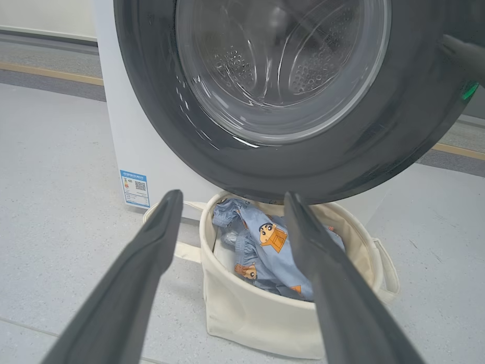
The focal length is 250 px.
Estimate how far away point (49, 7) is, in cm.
131.5
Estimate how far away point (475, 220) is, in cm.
96.5
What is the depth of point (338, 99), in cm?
44.9
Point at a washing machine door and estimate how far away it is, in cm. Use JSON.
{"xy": [144, 92], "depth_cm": 46.9}
